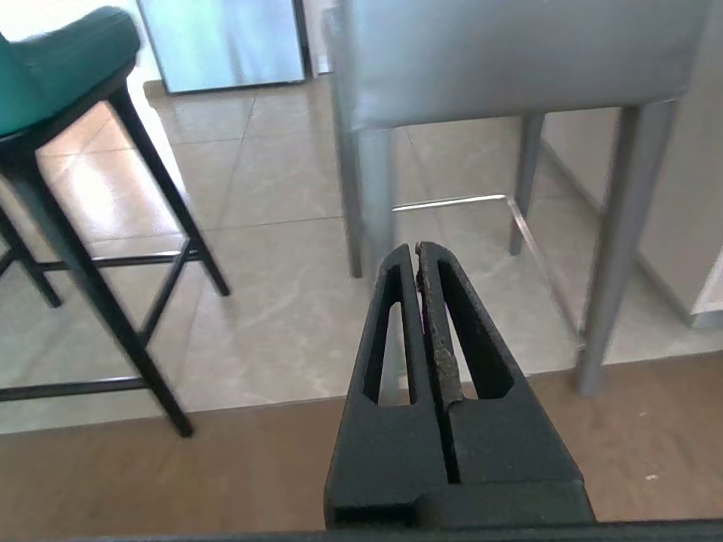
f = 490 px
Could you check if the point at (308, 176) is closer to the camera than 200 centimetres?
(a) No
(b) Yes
b
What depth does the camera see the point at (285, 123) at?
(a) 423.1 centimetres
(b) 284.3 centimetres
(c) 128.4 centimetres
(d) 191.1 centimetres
d
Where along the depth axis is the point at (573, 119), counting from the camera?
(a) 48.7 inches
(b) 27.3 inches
a
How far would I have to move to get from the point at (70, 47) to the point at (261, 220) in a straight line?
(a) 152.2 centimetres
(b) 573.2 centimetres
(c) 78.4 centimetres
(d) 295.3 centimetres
c
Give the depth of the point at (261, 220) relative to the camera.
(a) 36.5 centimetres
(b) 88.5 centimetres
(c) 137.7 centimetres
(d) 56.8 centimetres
c
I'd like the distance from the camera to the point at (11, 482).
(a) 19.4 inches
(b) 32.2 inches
b
